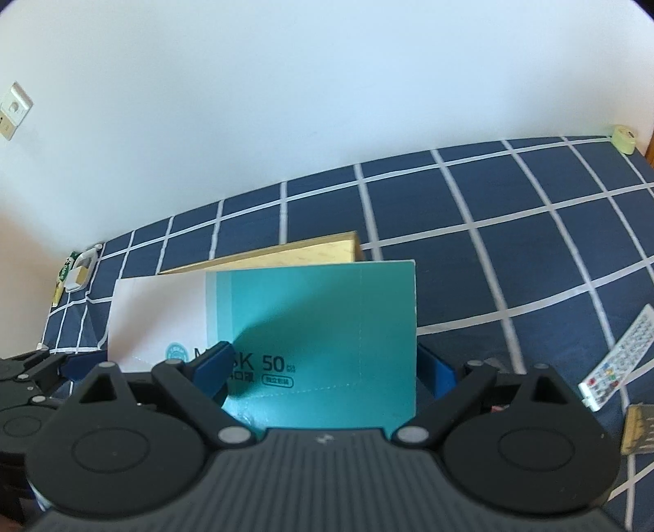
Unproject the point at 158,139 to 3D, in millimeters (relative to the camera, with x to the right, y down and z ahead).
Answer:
(-335, -267, 504)

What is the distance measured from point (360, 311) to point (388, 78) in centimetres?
44.9

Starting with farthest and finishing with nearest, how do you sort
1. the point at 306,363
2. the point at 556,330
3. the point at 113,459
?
1. the point at 556,330
2. the point at 306,363
3. the point at 113,459

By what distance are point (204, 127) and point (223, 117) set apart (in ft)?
0.15

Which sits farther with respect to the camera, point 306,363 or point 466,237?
point 466,237

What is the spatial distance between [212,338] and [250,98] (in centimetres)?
47.0

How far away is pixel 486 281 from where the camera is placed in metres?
0.39

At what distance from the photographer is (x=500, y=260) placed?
0.39m

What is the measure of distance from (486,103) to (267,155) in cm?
43.2

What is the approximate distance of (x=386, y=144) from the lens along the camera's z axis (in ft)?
1.75

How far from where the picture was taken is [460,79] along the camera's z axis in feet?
1.30

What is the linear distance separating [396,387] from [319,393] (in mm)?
32

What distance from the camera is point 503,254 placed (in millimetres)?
394

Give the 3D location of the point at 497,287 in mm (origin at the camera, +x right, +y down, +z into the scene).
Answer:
(242, 21, 375)

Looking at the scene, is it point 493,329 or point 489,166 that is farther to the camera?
point 489,166

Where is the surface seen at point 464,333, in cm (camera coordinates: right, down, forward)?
(18.2, 7.9, 35.8)

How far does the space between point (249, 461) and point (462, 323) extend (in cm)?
37.5

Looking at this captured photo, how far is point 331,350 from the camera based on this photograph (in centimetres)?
12.3

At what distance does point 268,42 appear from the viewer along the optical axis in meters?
0.37

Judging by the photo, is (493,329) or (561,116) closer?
(493,329)

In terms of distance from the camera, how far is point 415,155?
0.55 metres

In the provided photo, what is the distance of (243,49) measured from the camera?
37.7 centimetres

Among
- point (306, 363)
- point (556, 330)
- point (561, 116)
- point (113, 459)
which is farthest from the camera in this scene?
point (561, 116)
